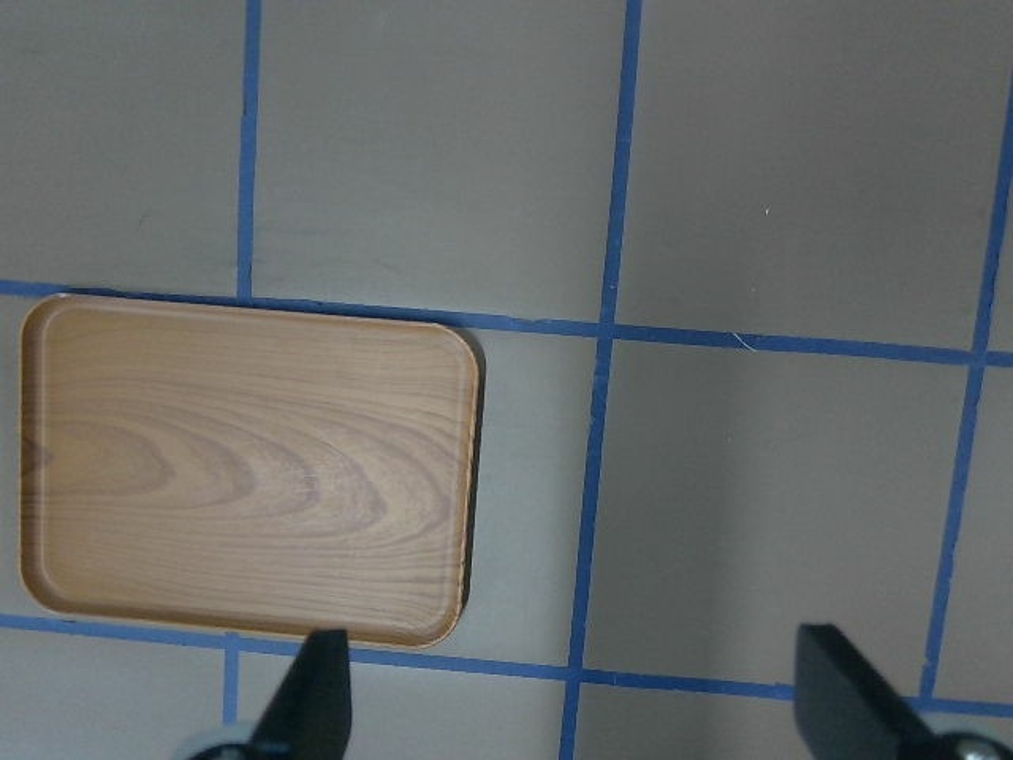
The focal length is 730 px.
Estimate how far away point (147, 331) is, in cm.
49.6
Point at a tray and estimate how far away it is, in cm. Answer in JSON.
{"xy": [238, 467], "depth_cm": 50.4}
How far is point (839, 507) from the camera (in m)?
0.492
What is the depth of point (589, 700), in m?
0.513
